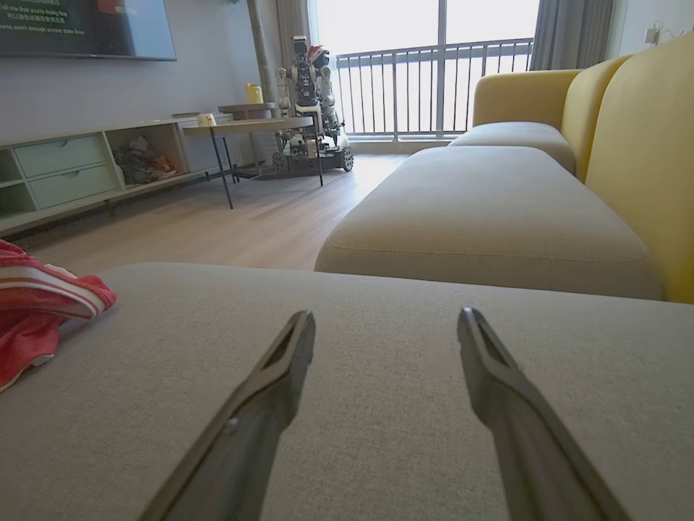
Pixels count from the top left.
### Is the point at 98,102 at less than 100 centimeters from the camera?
no

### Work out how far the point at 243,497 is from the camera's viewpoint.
7 centimeters

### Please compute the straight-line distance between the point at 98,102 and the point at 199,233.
127 centimeters

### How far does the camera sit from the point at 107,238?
195 centimeters

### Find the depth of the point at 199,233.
189 centimeters

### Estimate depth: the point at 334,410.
22 centimeters

